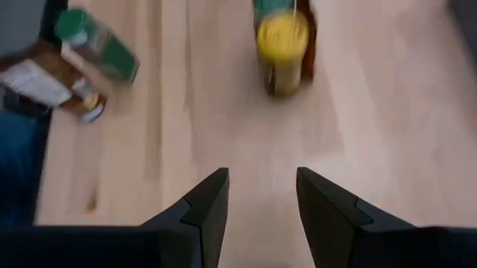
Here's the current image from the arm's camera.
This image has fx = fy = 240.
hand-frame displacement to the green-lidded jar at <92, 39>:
left by 19cm, up by 6cm, forward by 21cm
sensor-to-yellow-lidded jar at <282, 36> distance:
22cm
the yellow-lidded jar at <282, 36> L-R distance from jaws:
right by 3cm
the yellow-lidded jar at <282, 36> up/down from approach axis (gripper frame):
up by 6cm
